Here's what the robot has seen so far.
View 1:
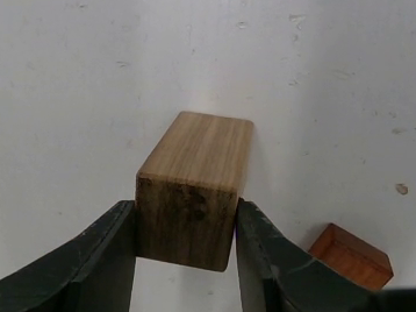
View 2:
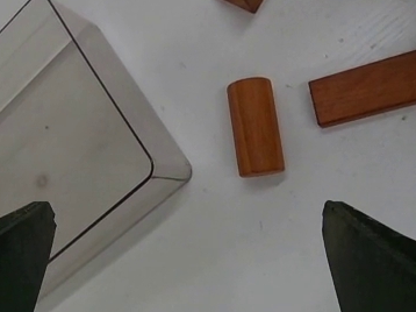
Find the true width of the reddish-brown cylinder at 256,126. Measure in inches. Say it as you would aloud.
One inch.
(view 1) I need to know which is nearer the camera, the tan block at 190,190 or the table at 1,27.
The tan block.
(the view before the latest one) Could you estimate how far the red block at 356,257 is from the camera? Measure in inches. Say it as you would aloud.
Seven inches.
